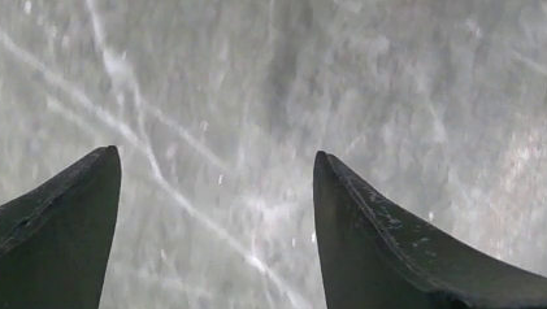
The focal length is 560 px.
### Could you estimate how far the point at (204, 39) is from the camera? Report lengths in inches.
About 11.3 inches from the camera.

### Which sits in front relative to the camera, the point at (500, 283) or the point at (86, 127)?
The point at (500, 283), by the look of it.

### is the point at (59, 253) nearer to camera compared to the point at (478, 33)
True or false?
True.

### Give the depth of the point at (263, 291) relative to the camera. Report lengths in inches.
Maybe 12.2 inches.

